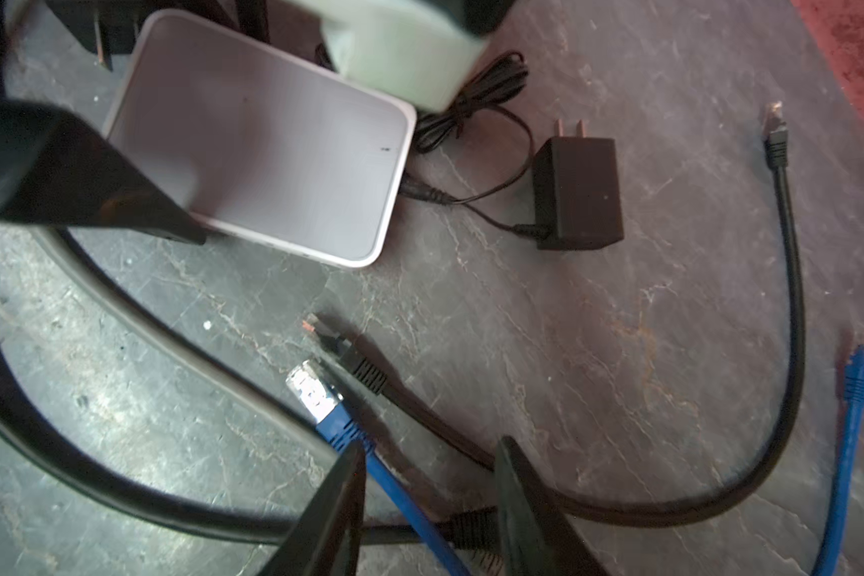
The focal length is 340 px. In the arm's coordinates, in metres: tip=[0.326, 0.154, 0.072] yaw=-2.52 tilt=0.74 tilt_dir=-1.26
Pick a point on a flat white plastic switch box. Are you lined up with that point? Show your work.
Flat white plastic switch box: pixel (241, 121)
Spot straight below the gripper: (387, 421)
Error right in the picture ≈ -0.063 m
Error up in the picture ≈ 0.109 m
Picture right, in the arm's axes = (cos(yaw), sin(yaw)) = (cos(-2.52), sin(-2.52)) = (-0.813, -0.582)
Picture up, in the arm's axes = (-sin(yaw), cos(yaw)) = (0.582, -0.813)
Move = error right × picture right + error up × picture up = -0.063 × (-0.813, -0.582) + 0.109 × (0.582, -0.813) = (0.115, -0.052) m
New position = tip + move = (0.326, 0.154) + (0.115, -0.052) = (0.441, 0.102) m
Distance to move = √(0.115² + (-0.052)²) = 0.126 m
Lined up (within 0.02 m)? 0.126 ≥ 0.02, so no
